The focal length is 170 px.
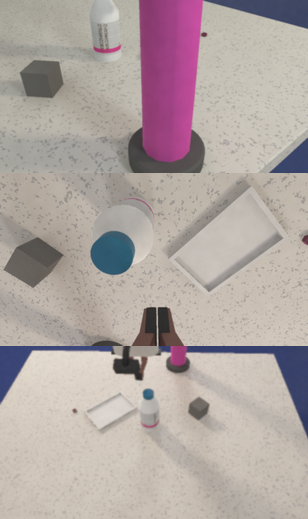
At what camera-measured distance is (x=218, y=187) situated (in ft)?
0.739

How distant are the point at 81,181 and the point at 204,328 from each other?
0.321 m

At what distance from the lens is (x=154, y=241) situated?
0.258m

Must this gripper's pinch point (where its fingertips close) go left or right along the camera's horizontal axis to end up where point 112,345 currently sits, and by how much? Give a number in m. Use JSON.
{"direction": "left", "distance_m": 0.084}

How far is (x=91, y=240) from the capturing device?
0.853 ft

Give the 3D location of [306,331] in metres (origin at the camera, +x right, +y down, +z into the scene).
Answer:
(0.289, 0.138, 0.328)

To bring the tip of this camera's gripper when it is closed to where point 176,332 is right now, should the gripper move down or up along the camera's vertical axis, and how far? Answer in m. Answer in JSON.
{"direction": "down", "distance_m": 0.092}

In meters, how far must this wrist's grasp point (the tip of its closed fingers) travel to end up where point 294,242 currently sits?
0.241

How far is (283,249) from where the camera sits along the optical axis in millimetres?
260

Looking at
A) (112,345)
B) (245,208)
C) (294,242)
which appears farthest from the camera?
(112,345)

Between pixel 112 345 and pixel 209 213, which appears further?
pixel 112 345

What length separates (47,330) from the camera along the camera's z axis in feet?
1.121

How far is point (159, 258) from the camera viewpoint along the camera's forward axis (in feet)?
0.885

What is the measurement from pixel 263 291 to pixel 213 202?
6.92 inches

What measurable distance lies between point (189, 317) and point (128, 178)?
25.2 cm

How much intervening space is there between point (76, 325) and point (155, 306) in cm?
16.1

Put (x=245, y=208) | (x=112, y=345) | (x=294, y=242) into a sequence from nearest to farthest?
(x=245, y=208) < (x=294, y=242) < (x=112, y=345)

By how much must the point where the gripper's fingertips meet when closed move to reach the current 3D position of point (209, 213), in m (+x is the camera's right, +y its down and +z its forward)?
(0.074, -0.112, 0.090)

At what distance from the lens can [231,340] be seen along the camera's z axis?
342 millimetres

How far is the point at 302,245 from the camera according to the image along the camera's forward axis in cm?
25.6

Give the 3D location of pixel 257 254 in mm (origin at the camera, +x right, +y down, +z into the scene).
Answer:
(154, -8, 258)

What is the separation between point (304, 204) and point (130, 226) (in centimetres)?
24.5

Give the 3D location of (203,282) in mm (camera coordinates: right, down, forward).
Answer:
(82, 38, 283)

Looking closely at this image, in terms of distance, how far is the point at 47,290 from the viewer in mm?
300

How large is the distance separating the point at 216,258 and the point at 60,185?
0.795 feet

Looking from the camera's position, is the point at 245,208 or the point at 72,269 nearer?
the point at 245,208
